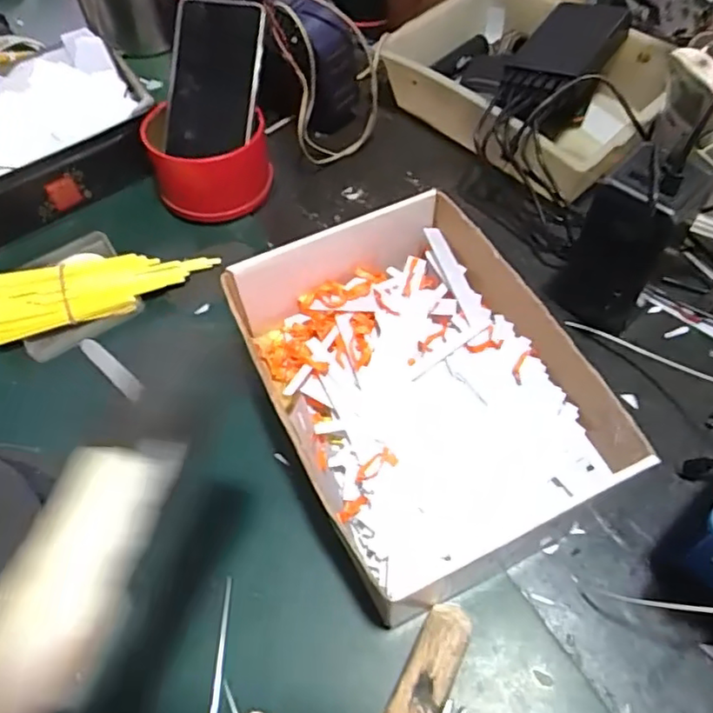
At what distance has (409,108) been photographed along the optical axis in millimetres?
598

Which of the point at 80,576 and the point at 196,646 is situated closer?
the point at 80,576

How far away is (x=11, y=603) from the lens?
196mm

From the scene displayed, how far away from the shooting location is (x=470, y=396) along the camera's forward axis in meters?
0.40

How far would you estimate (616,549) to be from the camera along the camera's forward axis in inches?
15.15

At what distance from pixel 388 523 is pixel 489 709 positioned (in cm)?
11.4

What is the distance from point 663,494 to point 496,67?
0.44m

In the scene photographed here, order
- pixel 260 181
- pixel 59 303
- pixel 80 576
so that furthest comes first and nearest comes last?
pixel 260 181 > pixel 59 303 > pixel 80 576

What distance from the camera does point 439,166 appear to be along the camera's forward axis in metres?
0.57

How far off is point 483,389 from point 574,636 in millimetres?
156

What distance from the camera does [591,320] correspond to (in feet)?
1.52

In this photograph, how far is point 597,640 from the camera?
359mm

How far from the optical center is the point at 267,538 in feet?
1.31

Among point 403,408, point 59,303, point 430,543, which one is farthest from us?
point 59,303

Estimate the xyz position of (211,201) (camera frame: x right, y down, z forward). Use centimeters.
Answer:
(-12.7, -13.6, 53.3)

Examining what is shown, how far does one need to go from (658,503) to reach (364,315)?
0.769ft

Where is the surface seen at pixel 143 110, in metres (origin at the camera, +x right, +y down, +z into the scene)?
(-0.188, -0.217, 0.538)

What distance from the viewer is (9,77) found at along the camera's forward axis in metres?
0.57

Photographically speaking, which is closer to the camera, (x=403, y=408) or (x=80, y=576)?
(x=80, y=576)

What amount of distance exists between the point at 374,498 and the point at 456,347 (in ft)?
0.39

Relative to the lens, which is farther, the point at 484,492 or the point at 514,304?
the point at 514,304

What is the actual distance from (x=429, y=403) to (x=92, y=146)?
1.185 ft

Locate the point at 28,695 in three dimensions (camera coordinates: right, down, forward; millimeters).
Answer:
(-102, 105, 189)
